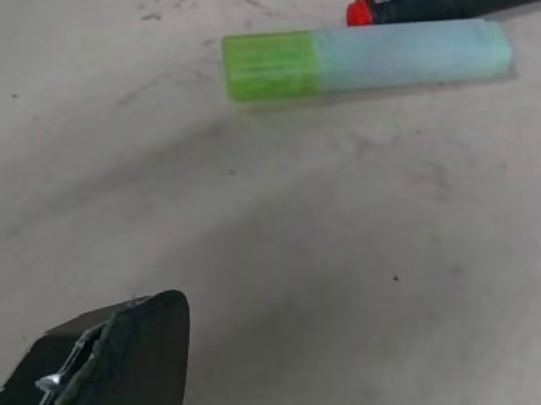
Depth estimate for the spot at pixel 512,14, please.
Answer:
24.4 centimetres.
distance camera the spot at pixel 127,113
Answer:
22.5 centimetres.
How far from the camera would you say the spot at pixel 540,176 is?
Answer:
19.7 centimetres.
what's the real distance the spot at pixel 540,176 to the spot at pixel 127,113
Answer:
14.6 centimetres.
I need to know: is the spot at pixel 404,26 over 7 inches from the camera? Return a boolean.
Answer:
True
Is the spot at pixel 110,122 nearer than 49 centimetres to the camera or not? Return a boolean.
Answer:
True
